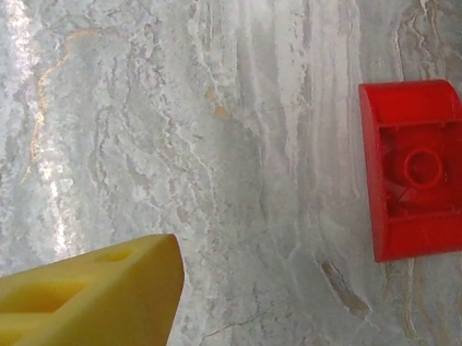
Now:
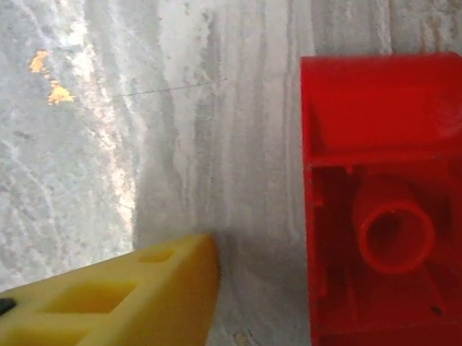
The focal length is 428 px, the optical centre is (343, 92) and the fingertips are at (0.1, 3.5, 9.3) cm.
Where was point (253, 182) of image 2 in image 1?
[331, 161]
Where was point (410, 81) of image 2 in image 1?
[420, 88]
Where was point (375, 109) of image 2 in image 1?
[405, 101]
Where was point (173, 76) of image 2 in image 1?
[285, 100]
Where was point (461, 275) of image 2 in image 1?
[458, 187]
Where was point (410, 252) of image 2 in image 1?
[430, 177]
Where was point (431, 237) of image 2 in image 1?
[441, 167]
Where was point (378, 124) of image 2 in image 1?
[408, 108]
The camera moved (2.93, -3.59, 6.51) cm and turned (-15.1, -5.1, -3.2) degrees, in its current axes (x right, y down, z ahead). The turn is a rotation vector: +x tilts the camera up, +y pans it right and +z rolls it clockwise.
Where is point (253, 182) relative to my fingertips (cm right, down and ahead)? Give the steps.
In image 1: (331, 161)
Lens distortion: small
With the camera's turn undone = (331, 161) rotated by (15.1, 5.1, 3.2) degrees = (369, 48)
Disparity in y = 48 - 182 = -134 px
Pixels from centre = 48 - 92 = -44 px
Depth = (focal length * move down - pixels from centre * move ahead) / disparity = (428 * (-3.59) - (-44) * 6.51) / (-134) = (-1536.52 - (-286.44)) / (-134) = -1250.08 / (-134) = 9.3 cm
Right of the camera = (x - centre x) * depth / focal length = (253 - 343) * 9.3 / 428 = -2.0 cm
Down from the camera = (y - centre y) * depth / focal length = (182 - 92) * 9.3 / 428 = 2.0 cm
From the fingertips = (right, down, depth) - fingertips = (-2.0, 2.0, 9.3) - (0.1, 3.5, 9.3) = (-2.1, -1.5, 0.0) cm
If I closed now, would that point be between the fingertips? maybe
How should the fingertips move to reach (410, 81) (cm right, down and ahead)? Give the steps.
In image 1: (420, 88)
Lens distortion: small
With the camera's turn undone = (420, 88) rotated by (15.1, 5.1, 3.2) degrees = (467, -23)
Disparity in y = -23 - 81 = -104 px
Pixels from centre = -23 - 92 = -115 px
Depth = (focal length * move down - pixels from centre * move ahead) / disparity = (428 * (-3.59) - (-115) * 6.51) / (-104) = (-1536.52 - (-748.65)) / (-104) = -787.87 / (-104) = 7.6 cm
Right of the camera = (x - centre x) * depth / focal length = (410 - 343) * 7.6 / 428 = 1.2 cm
Down from the camera = (y - centre y) * depth / focal length = (81 - 92) * 7.6 / 428 = -0.2 cm
From the fingertips = (right, down, depth) - fingertips = (1.2, -0.2, 7.6) - (0.1, 3.5, 9.3) = (1.1, -3.7, -1.7) cm
If I closed now, would that point be between the fingertips? no
